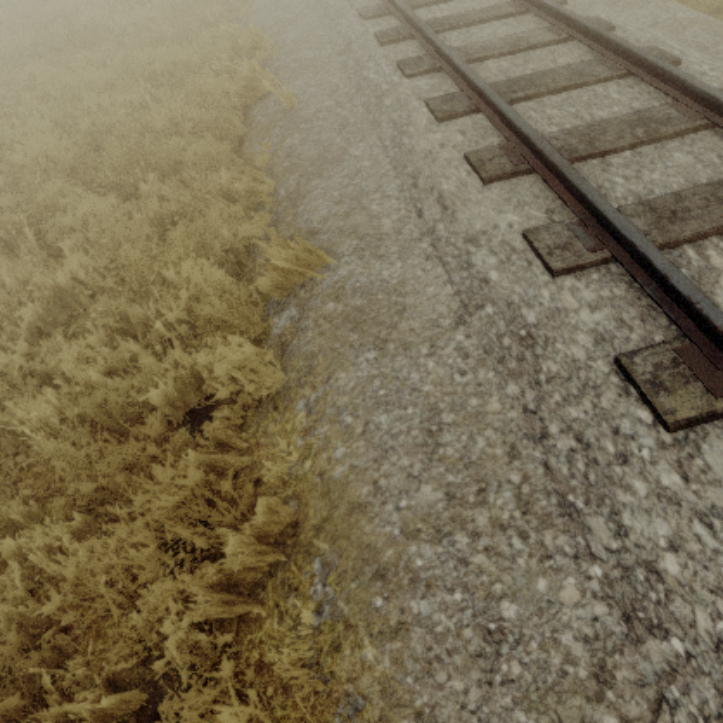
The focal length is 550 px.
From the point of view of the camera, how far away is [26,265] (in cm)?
544

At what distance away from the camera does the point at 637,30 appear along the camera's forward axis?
5786mm

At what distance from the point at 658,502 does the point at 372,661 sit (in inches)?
54.7

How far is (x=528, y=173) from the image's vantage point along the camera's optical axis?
4.20 metres

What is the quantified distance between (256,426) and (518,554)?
1.92 metres

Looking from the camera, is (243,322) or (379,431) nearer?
(379,431)

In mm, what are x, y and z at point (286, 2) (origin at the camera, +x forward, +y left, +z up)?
(9426, 1318, 6394)

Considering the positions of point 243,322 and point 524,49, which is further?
point 524,49

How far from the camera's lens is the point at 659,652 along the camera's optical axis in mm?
2116

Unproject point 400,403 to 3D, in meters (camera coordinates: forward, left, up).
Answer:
(3.15, -0.23, -0.23)

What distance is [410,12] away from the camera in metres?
6.71

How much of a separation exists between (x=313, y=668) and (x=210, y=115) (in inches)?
241

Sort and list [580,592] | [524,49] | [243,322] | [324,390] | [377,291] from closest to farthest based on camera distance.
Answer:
[580,592] → [324,390] → [377,291] → [243,322] → [524,49]

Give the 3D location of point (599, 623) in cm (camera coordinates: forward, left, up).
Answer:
(225, -96, -104)

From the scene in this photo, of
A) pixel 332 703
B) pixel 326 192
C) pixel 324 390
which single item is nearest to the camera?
pixel 332 703

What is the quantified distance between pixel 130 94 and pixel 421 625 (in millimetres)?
7991

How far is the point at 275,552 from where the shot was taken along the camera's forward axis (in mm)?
3067

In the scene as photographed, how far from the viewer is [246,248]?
5215mm

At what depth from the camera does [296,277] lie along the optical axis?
13.7 ft

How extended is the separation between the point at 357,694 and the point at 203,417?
2215mm

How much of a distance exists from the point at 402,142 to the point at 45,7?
11.5 meters

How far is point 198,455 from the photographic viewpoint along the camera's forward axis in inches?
135

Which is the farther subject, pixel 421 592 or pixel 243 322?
pixel 243 322
